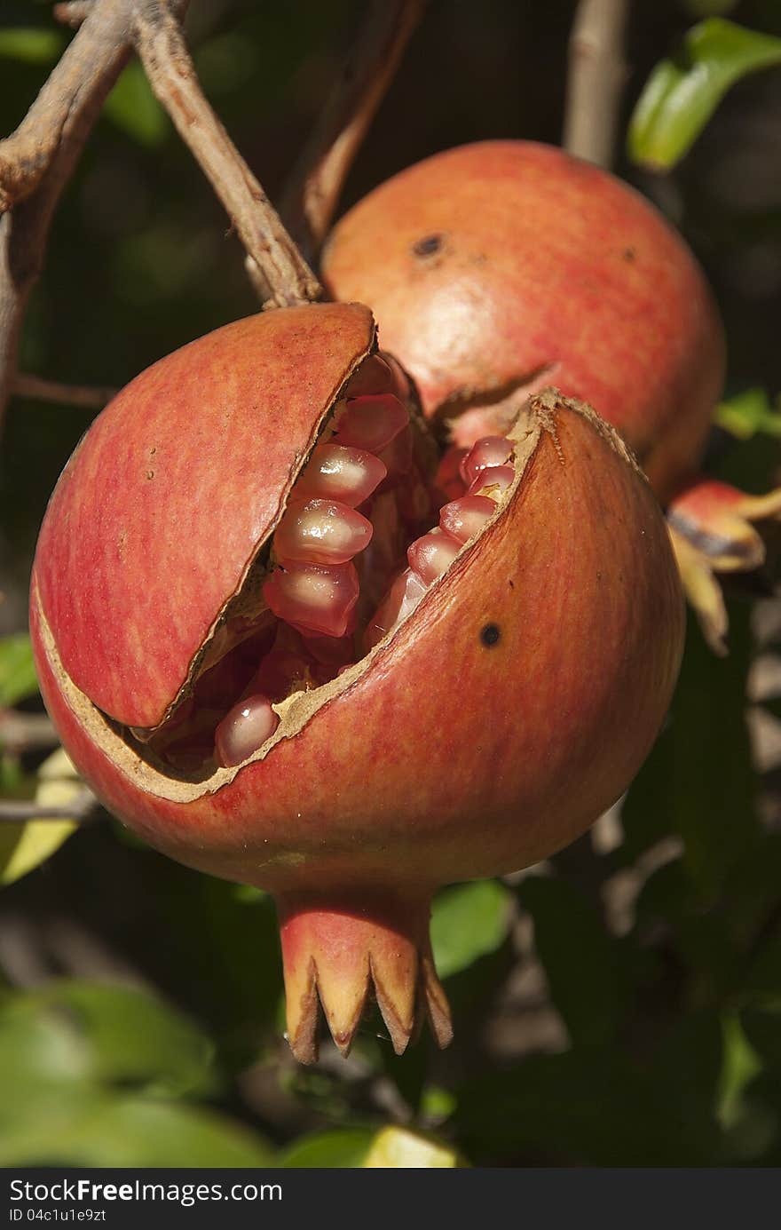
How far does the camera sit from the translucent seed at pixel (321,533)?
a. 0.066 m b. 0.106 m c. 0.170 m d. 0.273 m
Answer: d. 0.273 m
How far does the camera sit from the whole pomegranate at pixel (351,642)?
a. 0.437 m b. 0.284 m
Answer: b. 0.284 m
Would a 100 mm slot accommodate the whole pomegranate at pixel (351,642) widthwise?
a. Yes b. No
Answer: a. Yes
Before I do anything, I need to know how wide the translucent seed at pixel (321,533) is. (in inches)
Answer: 0.3 in.
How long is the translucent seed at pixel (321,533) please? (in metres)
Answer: 0.013 m.
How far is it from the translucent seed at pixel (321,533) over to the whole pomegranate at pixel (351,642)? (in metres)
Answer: 0.019 m.
